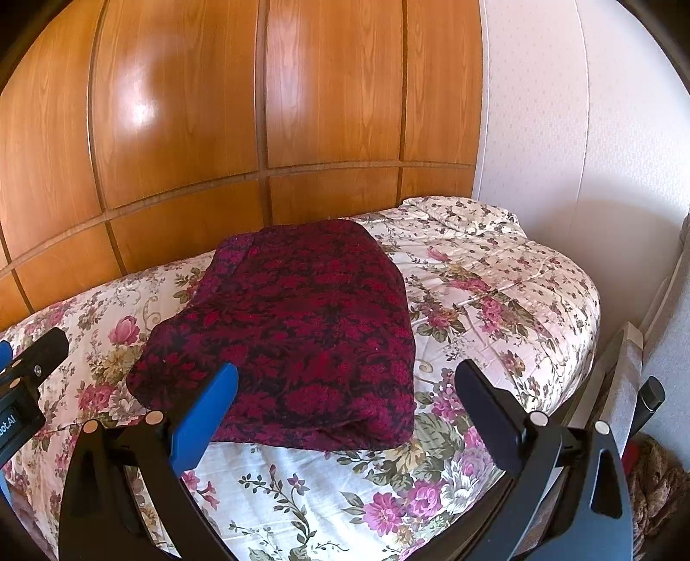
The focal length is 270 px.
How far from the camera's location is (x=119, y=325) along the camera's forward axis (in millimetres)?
305

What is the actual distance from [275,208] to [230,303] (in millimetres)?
478

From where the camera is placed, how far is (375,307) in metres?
0.19

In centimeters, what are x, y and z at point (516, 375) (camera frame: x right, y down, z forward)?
(20.5, 10.5, 25.7)

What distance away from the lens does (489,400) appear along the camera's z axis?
7.7 centimetres

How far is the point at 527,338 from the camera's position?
0.30 m

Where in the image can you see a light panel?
[625, 380]

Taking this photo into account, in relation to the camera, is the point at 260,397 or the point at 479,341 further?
the point at 479,341

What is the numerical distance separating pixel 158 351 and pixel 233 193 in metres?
0.49

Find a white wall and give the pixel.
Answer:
(582, 130)

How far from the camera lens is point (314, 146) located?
57.5cm

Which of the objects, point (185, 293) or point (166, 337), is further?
point (185, 293)

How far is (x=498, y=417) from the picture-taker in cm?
7.0

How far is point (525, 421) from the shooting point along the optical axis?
61 mm

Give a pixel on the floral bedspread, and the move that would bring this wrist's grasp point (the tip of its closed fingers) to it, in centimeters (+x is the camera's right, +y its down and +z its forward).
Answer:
[496,302], offset (24.1, -1.3, 24.7)

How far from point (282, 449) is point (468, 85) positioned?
108.7 cm

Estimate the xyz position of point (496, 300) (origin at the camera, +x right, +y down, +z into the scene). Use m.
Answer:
(0.244, 0.020, 0.380)

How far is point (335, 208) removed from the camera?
691mm

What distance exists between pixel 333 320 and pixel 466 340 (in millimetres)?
217

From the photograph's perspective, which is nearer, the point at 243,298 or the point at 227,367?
the point at 227,367
